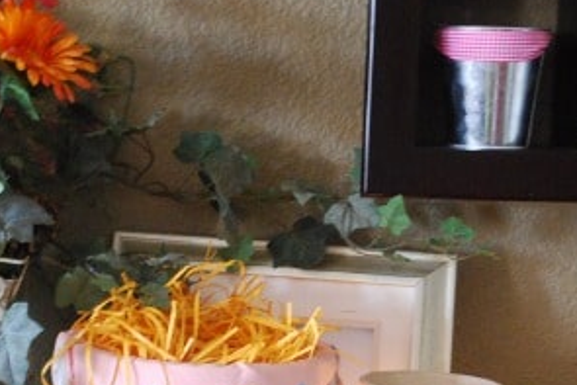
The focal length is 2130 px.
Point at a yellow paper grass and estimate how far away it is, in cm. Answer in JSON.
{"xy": [200, 323], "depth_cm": 145.4}
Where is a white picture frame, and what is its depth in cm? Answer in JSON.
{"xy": [360, 333], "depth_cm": 159.8}
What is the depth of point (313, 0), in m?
1.618
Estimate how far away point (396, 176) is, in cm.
153.6
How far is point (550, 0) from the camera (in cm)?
162.0
